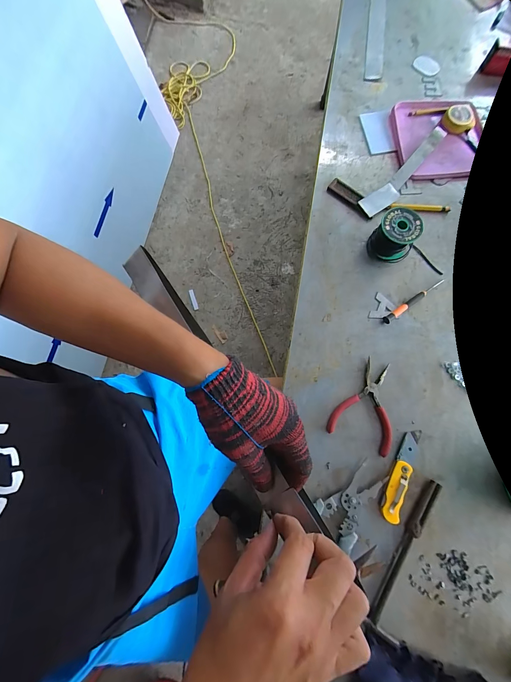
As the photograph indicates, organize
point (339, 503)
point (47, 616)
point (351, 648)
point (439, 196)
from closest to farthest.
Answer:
point (351, 648)
point (47, 616)
point (339, 503)
point (439, 196)

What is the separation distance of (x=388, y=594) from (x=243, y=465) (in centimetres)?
36.4

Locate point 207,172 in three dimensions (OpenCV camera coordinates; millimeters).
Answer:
(-253, -887, 1496)

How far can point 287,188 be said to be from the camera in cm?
149.1

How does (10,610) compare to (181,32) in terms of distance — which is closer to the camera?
(10,610)

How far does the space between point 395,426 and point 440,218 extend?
16.85 inches

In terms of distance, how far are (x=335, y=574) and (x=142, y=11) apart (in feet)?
8.699

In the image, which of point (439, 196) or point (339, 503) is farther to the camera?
point (439, 196)

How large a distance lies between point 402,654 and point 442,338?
1.553ft

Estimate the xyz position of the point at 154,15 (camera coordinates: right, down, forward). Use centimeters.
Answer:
(-60.4, -195.1, 170.1)

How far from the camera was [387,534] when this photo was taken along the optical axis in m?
0.434

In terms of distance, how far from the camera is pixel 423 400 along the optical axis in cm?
48.2

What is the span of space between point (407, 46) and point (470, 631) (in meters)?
1.199

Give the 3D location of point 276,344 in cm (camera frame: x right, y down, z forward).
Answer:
(9.5, 1.7, 128.8)

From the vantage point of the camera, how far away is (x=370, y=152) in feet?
2.022

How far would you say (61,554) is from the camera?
0.870ft

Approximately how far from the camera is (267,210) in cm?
145.7

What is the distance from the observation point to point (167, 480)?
39.8cm

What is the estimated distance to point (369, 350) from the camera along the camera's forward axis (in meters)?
0.500

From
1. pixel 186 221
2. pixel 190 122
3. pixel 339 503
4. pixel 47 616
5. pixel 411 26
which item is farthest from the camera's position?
pixel 190 122

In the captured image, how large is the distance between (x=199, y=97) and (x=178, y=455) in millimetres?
1969

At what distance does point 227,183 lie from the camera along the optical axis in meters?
1.485
